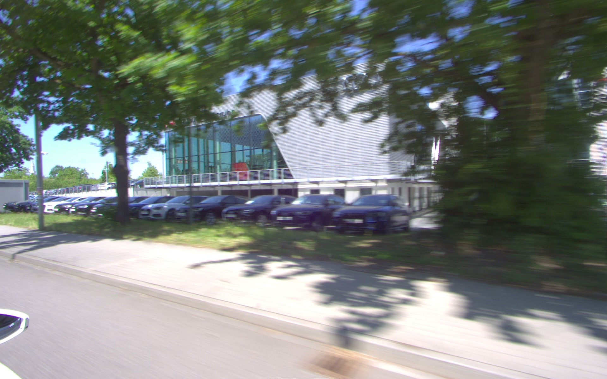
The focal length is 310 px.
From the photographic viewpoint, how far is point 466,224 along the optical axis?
599cm

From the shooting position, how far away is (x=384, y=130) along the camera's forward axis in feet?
81.9

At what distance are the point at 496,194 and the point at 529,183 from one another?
0.55 meters

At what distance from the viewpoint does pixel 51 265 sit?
21.7 ft

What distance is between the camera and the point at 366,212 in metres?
9.56

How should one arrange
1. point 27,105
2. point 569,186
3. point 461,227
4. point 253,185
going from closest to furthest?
point 569,186 → point 461,227 → point 27,105 → point 253,185

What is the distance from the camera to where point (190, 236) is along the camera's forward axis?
9.17 m

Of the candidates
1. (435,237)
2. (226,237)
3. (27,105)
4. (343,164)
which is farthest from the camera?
(343,164)

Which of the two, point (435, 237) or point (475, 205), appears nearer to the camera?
point (475, 205)

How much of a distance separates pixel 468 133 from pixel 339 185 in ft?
67.9

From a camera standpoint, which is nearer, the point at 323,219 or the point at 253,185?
the point at 323,219

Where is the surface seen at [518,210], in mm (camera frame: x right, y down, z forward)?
(3583, 251, 5186)

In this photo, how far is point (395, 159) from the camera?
2637 cm

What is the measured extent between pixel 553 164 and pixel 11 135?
2968 cm

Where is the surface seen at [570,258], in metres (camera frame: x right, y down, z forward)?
(4.05, 0.93, 4.73)

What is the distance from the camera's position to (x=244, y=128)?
8399 mm

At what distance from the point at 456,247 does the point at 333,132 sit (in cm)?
2241

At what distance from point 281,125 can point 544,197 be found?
6725mm

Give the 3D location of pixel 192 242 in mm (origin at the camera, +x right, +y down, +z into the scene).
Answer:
(-2895, 1179, 8069)

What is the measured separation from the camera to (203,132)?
11521 mm

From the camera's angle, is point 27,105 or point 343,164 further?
point 343,164

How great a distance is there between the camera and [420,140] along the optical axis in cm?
947

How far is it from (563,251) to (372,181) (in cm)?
1987
